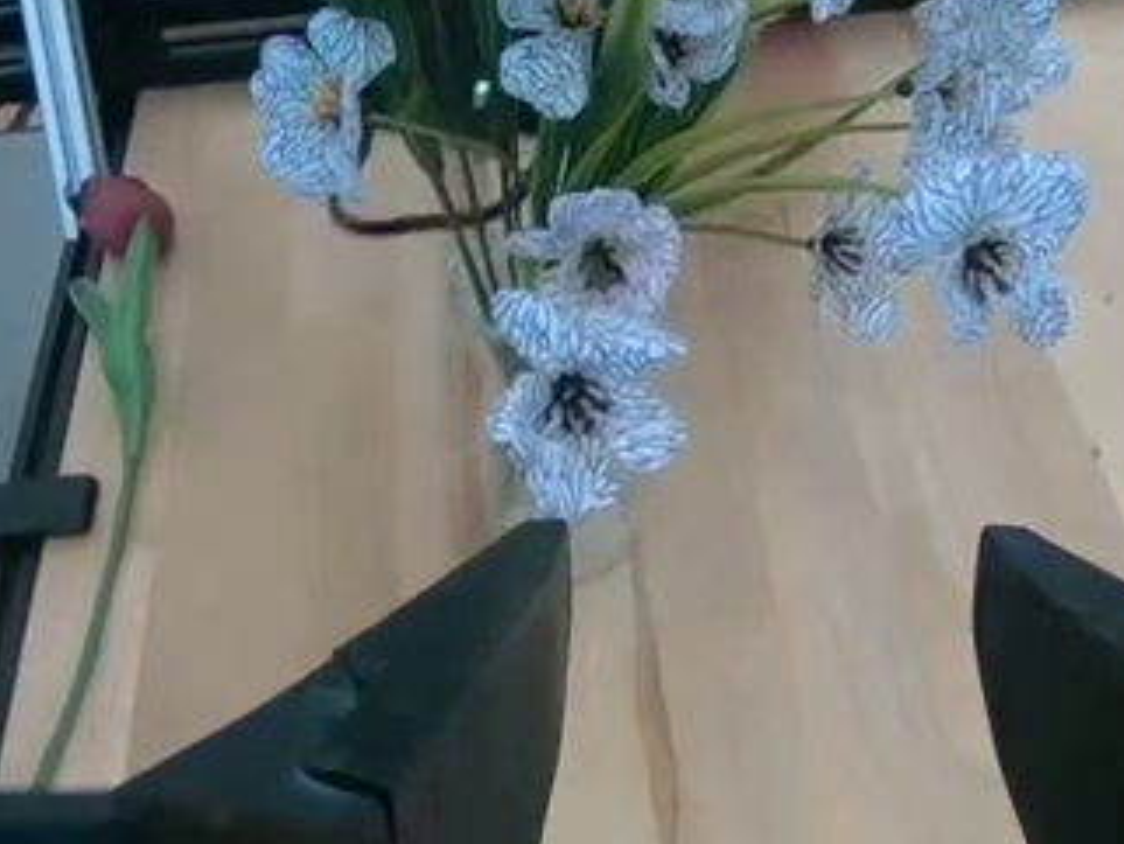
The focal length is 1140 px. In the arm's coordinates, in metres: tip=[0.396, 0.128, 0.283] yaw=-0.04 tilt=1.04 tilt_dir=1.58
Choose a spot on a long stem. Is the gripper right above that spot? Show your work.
Long stem: at (127, 485)
Spot straight below the gripper: below the image
Gap right in the image ≈ -0.252 m
Gap up in the image ≈ 0.192 m
Image right, in the arm's axes = (cos(yaw), sin(yaw)) = (cos(-0.04), sin(-0.04)) = (0.999, -0.040)
Image up, in the arm's axes = (-sin(yaw), cos(yaw)) = (0.040, 0.999)
Move = gap right × image right + gap up × image up = -0.252 × (0.999, -0.040) + 0.192 × (0.040, 0.999) = (-0.244, 0.202) m
New position = tip + move = (0.396, 0.128) + (-0.244, 0.202) = (0.152, 0.330) m
Length of the move = √((-0.244)² + 0.202²) = 0.317 m
Lined up (within 0.02 m)? 0.317 ≥ 0.02, so no
